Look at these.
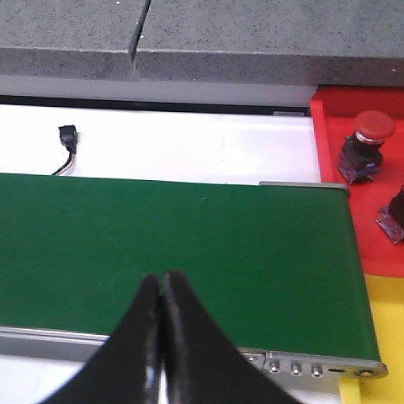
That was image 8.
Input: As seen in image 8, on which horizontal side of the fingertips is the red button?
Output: right
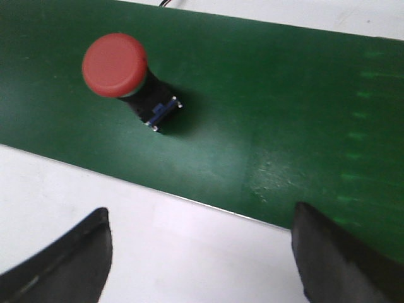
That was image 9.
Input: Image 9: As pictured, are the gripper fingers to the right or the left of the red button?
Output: right
